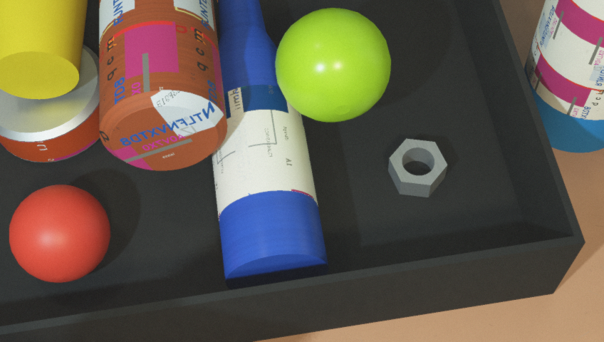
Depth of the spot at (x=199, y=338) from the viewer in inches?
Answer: 18 inches
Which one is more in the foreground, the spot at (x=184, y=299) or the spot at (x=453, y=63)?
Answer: the spot at (x=184, y=299)
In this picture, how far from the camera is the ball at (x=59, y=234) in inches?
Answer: 18 inches
